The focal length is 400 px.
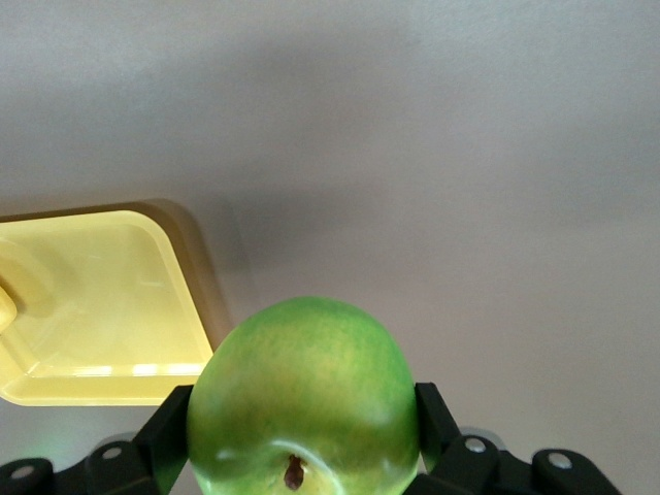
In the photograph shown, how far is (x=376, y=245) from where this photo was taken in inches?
15.08

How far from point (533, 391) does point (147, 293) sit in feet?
1.478

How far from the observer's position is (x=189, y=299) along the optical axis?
15.92 inches

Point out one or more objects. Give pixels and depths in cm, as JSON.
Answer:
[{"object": "apple", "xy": [304, 396], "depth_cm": 11.5}, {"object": "tray", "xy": [94, 310], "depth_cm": 46.9}]

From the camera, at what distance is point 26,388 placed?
54.0cm

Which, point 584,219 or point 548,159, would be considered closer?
point 548,159

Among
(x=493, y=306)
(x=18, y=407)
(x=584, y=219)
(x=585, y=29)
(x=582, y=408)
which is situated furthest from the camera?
(x=18, y=407)

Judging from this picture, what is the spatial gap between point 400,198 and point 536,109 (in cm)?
12.6

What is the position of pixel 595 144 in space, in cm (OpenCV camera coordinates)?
(20.9, -8.3, 31.5)

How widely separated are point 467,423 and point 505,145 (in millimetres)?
346

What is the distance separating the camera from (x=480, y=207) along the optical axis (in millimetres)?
352

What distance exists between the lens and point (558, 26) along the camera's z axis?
0.278 metres

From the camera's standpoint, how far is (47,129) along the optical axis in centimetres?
36.2

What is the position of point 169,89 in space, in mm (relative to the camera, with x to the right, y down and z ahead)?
(-136, -134, 332)

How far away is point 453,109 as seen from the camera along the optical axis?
1.032 ft

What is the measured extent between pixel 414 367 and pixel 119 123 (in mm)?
390

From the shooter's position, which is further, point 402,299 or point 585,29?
point 402,299

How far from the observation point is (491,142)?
12.72 inches
